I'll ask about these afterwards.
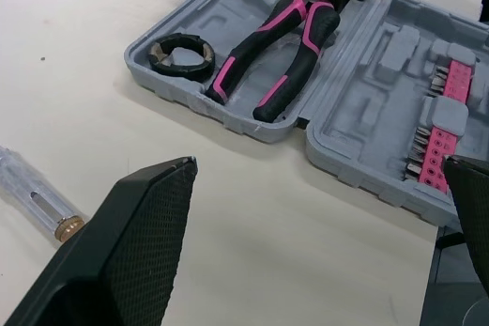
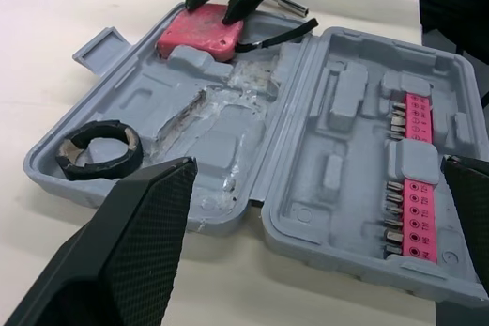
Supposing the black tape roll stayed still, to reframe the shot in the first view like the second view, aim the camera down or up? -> Up.
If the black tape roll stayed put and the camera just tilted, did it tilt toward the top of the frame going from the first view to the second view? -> Yes.
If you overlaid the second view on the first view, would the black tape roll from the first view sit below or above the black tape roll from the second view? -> Above.
